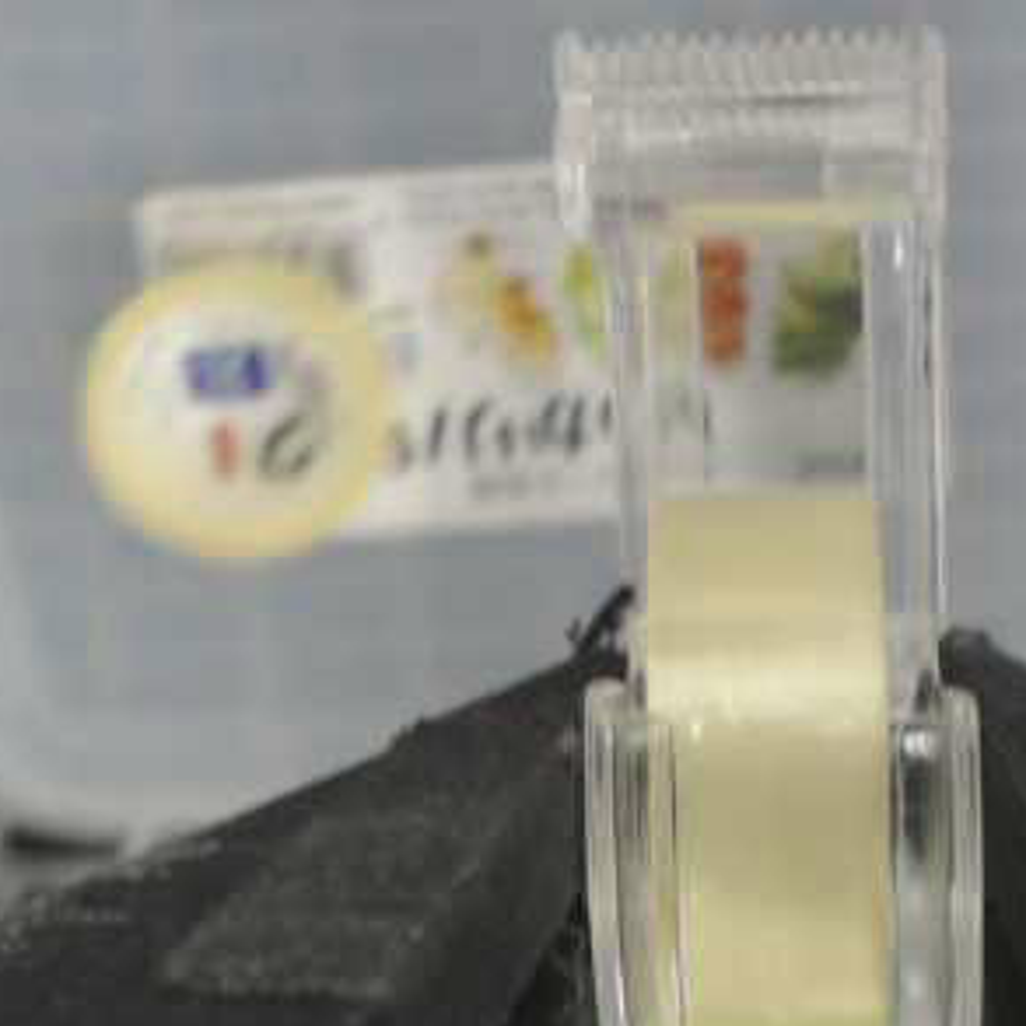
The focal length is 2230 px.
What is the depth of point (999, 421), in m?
0.338
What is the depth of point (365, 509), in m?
0.332
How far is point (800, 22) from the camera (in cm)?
32.0
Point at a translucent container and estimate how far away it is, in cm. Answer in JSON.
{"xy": [57, 19], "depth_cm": 31.6}
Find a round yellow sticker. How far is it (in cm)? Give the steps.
Location: (236, 383)
Edges: (82, 411), (386, 411)
Apparent span = 386 - 82 = 304 px
True span ~ 4.2 cm
Distance from the camera = focal length * true span / apparent span = 2230 * 4.2 / 304 = 30.8 cm
